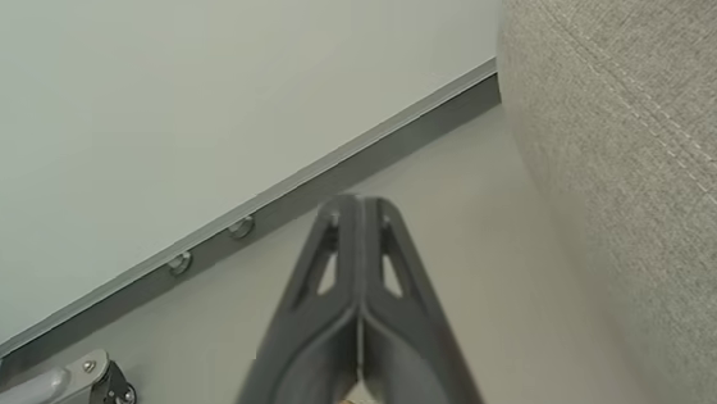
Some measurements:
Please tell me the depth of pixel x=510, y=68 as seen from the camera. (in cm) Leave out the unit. 36.7
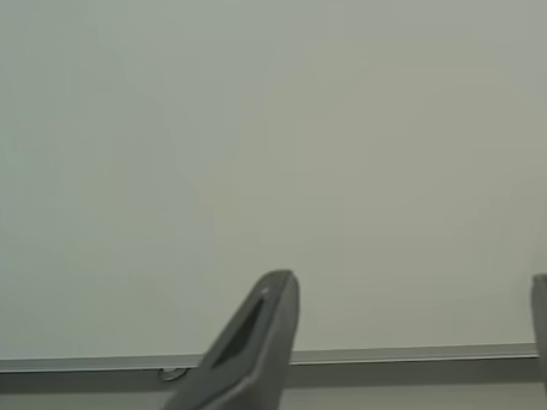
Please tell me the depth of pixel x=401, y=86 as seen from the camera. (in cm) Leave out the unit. 46.8
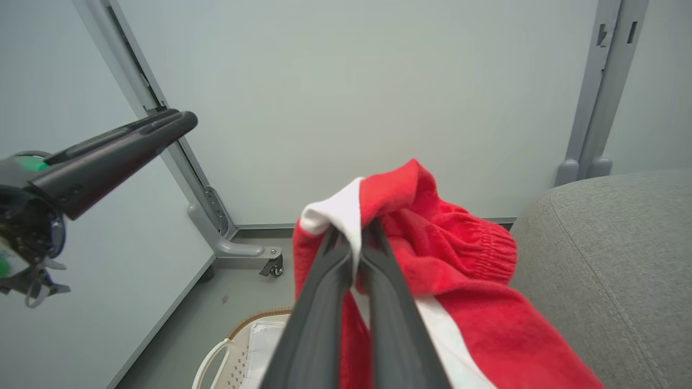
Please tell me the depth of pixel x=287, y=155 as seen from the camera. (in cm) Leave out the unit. 70.6
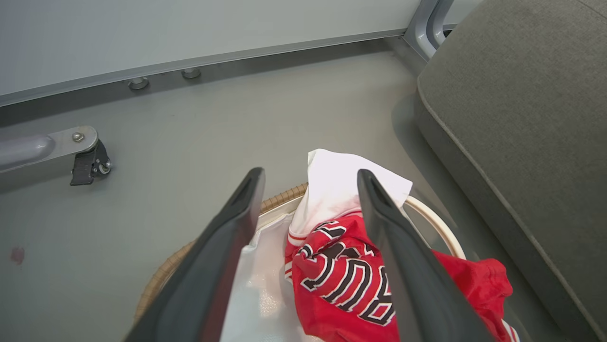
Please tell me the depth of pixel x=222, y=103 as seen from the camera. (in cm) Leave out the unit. 47.8
